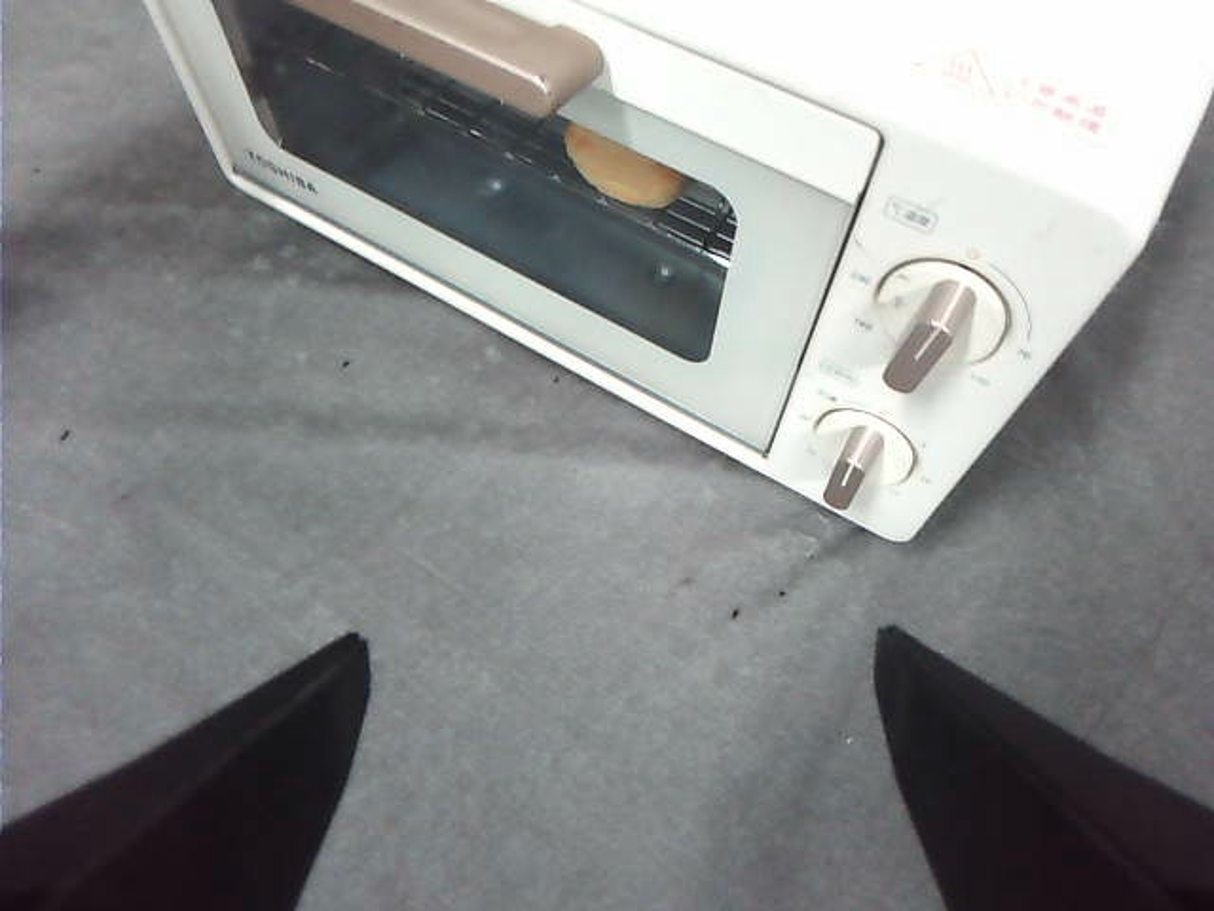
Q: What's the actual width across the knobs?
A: 3.3 cm
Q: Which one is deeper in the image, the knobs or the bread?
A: The bread
